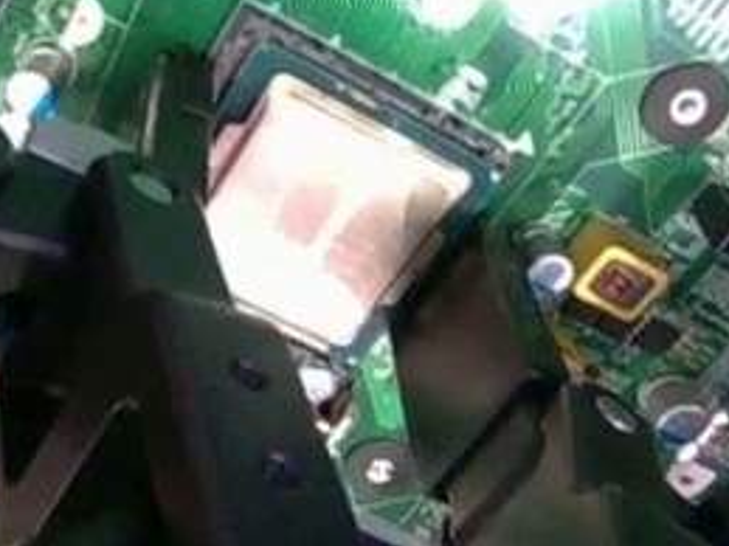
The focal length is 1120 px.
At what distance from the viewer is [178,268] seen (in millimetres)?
102

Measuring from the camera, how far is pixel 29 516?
0.098 meters

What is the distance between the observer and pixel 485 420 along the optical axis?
13.3 cm

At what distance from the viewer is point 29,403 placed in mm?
108

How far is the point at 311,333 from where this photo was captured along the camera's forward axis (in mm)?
165

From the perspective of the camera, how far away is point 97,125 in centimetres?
14.7

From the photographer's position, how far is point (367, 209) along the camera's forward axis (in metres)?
0.154

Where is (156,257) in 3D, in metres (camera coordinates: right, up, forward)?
(-0.019, 0.001, 0.101)

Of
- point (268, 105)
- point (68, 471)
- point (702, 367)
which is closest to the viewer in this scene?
point (68, 471)

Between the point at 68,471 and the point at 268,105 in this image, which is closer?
the point at 68,471

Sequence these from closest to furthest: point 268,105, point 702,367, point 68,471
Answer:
point 68,471 → point 268,105 → point 702,367

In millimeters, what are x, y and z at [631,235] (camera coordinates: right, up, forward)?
(37, 5, 163)

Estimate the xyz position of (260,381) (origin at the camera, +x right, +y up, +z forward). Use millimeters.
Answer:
(-8, -9, 89)

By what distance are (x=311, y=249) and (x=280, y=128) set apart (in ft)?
0.063

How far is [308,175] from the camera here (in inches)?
5.90

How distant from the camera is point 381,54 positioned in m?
0.146

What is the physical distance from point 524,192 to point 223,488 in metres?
0.093

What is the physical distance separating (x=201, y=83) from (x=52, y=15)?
2.1 centimetres

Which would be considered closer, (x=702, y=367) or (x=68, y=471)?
(x=68, y=471)

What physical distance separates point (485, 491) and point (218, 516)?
0.062 m

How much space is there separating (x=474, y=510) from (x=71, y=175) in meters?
0.059
